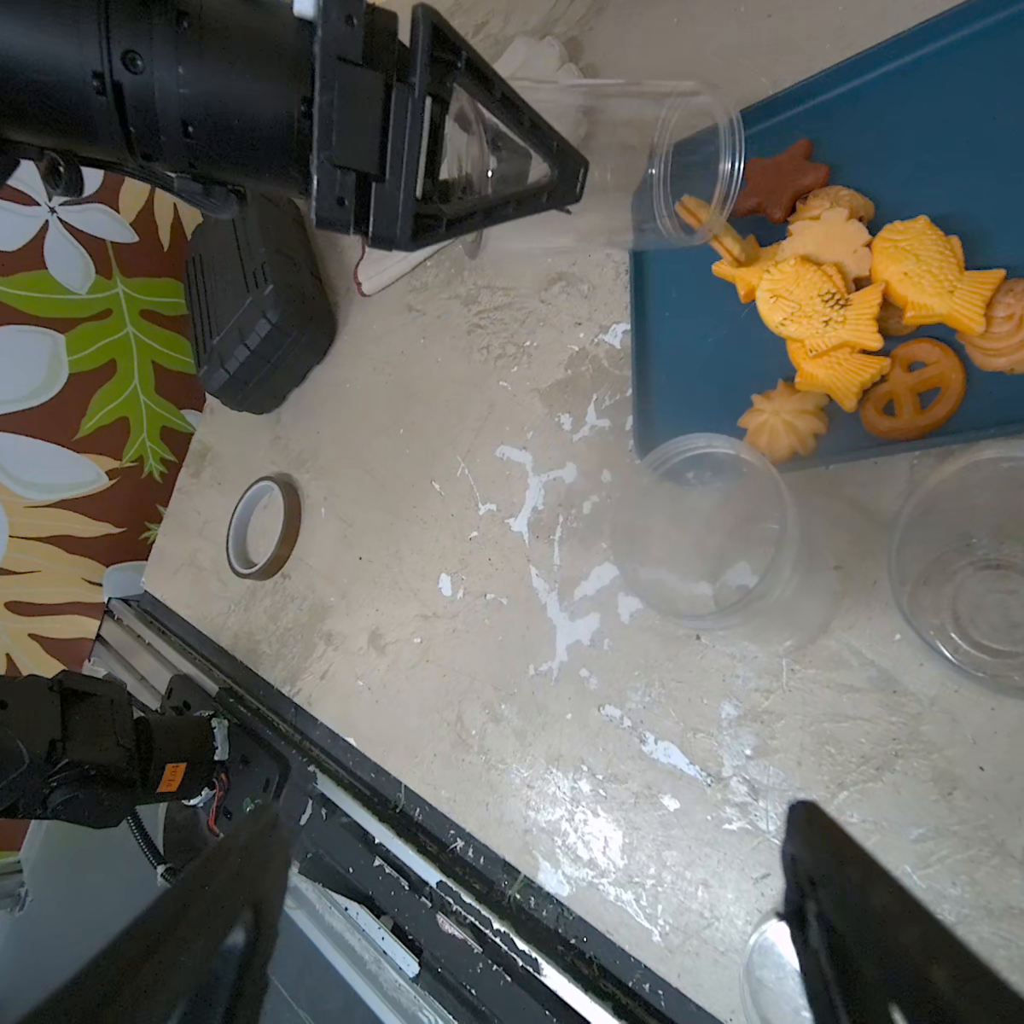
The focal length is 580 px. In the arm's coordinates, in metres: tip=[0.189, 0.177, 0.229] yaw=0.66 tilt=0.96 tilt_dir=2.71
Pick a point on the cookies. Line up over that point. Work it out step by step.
Cookies: pixel (921, 274)
Where the gripper would land: (788, 775)
Gap right in the image ~ 0.090 m
Gap up in the image ~ 0.200 m
Image right, in the arm's axes = (cos(yaw), sin(yaw)) = (cos(0.66), sin(0.66)) = (0.790, 0.613)
Image up, in the arm's axes = (-sin(yaw), cos(yaw)) = (-0.613, 0.790)
Move = gap right * image right + gap up * image up = 0.090 * (0.790, 0.613) + 0.200 * (-0.613, 0.790) = (-0.052, 0.213) m
Goal = tip + move = (0.189, 0.177) + (-0.052, 0.213) = (0.137, 0.390) m
Length of the move = sqrt((-0.052)**2 + 0.213**2) = 0.219 m
Lined up before moving (within 0.02 m)? 0.219 >= 0.02, so no
